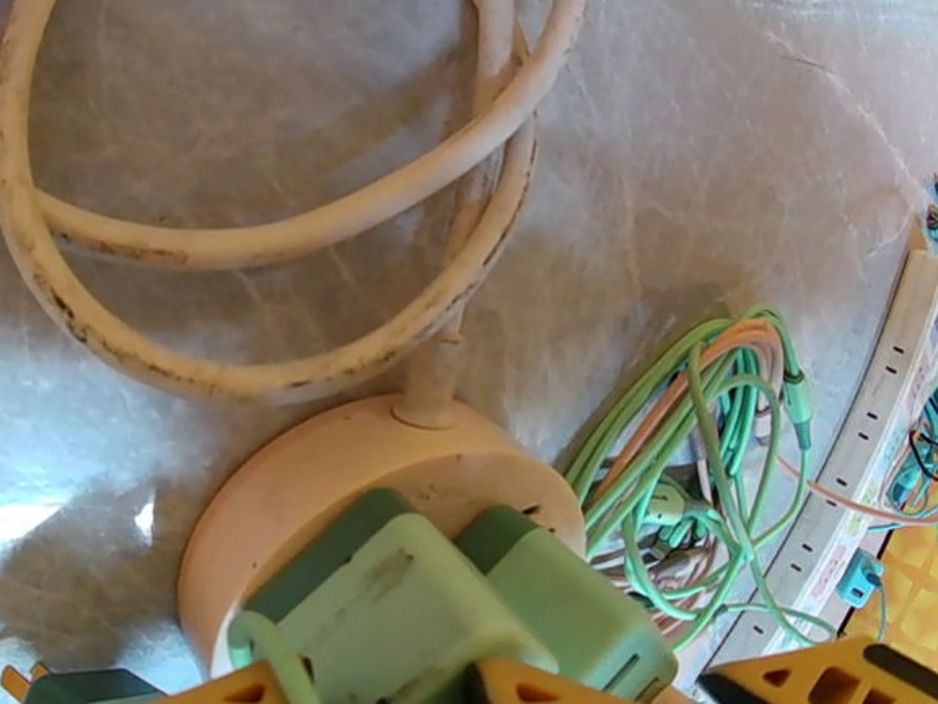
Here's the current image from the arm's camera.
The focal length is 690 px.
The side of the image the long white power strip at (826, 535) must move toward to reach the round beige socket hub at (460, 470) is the left.
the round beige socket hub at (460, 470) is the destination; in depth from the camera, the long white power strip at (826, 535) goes closer
